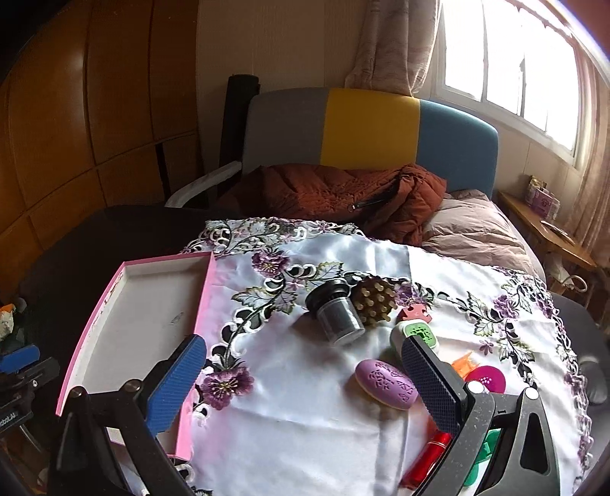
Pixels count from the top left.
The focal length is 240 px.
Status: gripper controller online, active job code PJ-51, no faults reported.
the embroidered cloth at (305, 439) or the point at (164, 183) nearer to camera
the embroidered cloth at (305, 439)
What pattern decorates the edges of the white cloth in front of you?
It has purple flowers with green leaves and dark, curling vines.
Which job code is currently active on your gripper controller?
PJ-51
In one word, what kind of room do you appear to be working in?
Bedroom
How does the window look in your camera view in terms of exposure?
Very bright and overexposed
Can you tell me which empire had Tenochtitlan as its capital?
The Aztec Empire
